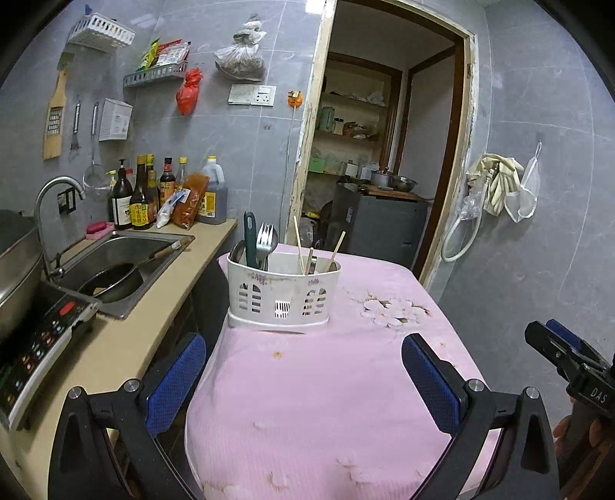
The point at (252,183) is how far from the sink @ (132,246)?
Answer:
20.0 in
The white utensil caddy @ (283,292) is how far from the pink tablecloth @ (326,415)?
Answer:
7.7 in
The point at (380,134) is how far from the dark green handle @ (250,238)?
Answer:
83.9 in
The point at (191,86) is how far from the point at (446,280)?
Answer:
57.9 in
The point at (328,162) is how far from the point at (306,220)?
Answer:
24.8 in
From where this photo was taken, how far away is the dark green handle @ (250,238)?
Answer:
15.3 in
